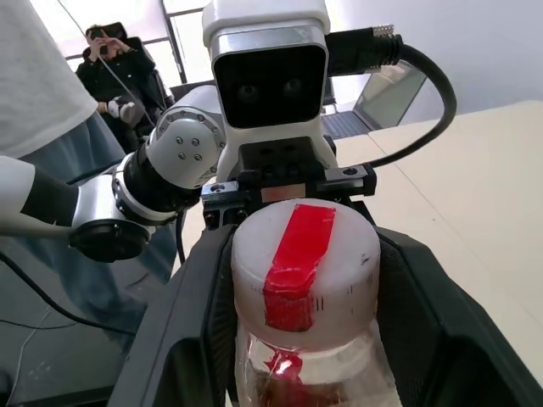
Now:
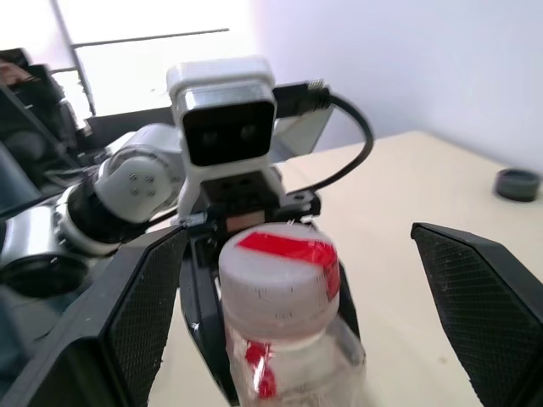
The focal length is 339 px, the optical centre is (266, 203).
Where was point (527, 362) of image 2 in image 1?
on the gripper
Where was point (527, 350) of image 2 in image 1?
on the gripper
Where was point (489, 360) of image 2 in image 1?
on the gripper
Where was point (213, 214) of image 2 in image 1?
moved
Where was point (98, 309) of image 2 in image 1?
on the gripper
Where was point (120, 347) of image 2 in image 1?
on the gripper
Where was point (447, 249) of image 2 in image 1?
on the gripper
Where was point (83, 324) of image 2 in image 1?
on the gripper
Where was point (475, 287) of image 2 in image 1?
on the gripper
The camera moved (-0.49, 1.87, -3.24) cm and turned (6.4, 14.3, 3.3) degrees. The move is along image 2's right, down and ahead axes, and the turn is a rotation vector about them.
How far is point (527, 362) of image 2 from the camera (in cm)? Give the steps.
Match in image 1: it moves with the camera, so can't triangulate
Depth by eye ≈ 6.1 cm
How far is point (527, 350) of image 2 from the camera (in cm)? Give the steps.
Match in image 1: it moves with the camera, so can't triangulate
Depth by eye ≈ 6.1 cm
